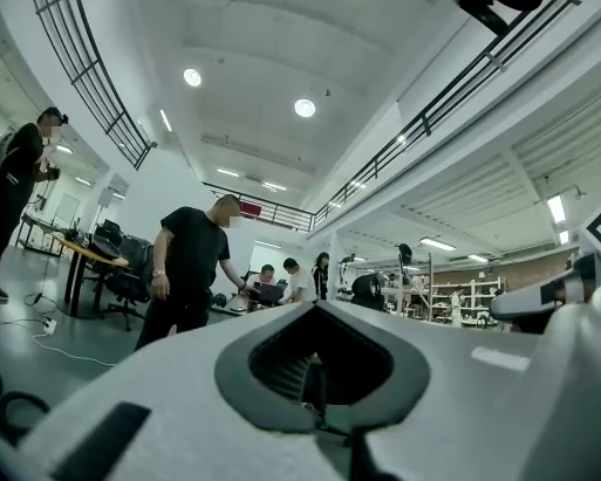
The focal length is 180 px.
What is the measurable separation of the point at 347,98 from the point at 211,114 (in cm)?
438.9

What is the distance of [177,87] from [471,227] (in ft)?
27.842

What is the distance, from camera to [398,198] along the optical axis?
2.119 metres

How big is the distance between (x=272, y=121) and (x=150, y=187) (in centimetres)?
396.9

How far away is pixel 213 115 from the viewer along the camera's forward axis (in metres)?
4.707

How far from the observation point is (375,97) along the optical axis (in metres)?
3.014

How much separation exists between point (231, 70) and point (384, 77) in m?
3.824

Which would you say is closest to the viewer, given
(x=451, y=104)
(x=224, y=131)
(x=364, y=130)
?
(x=451, y=104)

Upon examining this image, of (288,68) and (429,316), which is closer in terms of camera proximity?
(429,316)

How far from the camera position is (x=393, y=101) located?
2.657m

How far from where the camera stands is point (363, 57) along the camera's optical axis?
2.534 meters

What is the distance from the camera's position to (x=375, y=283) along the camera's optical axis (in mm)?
1047

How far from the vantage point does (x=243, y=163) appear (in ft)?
23.157

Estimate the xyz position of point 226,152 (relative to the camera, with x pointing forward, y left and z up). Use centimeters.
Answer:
(651.1, 311.9, 358.9)

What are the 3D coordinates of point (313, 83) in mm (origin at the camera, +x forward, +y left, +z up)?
(3406, -291, 3912)

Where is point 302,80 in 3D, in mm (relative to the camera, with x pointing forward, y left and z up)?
(3348, -20, 3969)

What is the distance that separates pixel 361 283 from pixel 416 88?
11.689ft

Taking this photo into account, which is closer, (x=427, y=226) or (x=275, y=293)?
(x=275, y=293)

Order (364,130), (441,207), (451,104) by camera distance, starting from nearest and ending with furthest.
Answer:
1. (451,104)
2. (441,207)
3. (364,130)

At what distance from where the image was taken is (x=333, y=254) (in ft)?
12.296

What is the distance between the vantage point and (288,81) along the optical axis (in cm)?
342.7

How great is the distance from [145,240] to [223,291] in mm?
2005

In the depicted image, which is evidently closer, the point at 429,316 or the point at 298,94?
the point at 429,316
